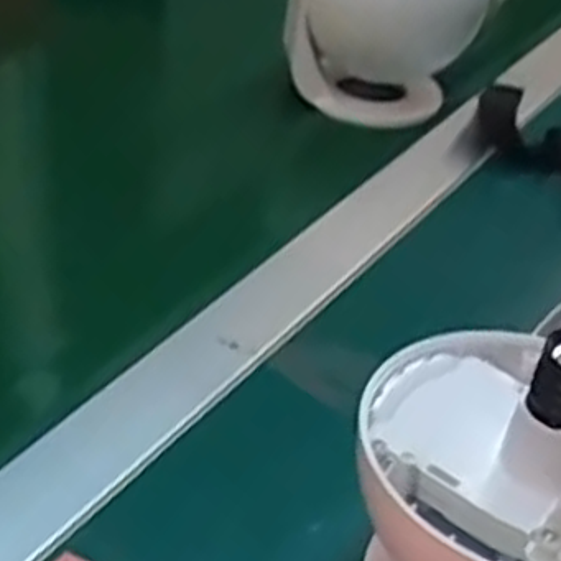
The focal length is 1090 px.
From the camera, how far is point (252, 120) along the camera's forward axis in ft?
4.957

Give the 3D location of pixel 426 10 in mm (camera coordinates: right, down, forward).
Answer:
(83, -152, 631)

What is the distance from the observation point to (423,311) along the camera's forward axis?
1.971ft

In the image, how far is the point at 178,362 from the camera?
0.491 m

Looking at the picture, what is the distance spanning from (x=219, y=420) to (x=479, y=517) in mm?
160

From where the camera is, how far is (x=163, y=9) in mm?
1444

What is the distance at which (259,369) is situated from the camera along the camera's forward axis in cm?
47.0

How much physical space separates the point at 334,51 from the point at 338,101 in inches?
1.23

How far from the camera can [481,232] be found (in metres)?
0.628

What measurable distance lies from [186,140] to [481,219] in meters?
1.015

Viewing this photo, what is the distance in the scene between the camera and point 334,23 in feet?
2.213

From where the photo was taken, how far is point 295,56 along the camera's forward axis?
28.18 inches

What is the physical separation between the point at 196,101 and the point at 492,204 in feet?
3.129

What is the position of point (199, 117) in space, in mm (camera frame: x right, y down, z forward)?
(-114, -228, 1552)

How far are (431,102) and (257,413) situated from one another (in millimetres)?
328

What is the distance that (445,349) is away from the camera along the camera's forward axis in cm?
38.8

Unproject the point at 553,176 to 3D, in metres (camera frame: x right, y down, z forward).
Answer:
(0.156, -0.059, 0.632)
